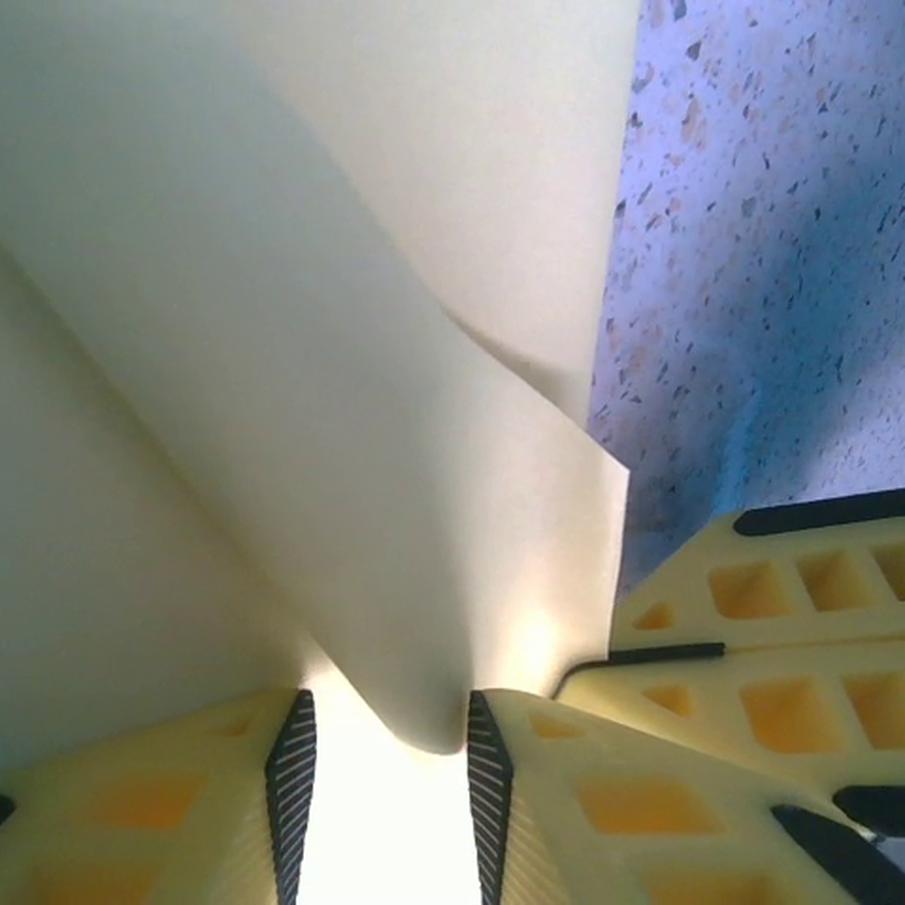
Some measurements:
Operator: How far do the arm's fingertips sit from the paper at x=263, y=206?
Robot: The fingertips are 6.4 centimeters from the paper at x=263, y=206.
